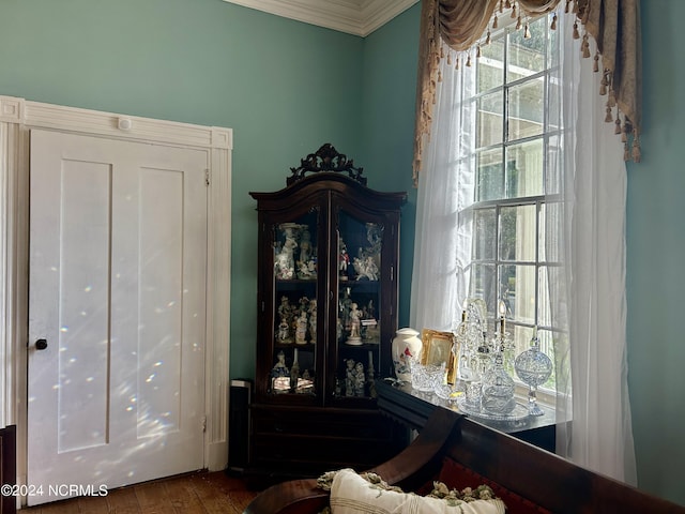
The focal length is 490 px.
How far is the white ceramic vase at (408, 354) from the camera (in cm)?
235.9
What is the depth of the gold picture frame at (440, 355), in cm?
220.3
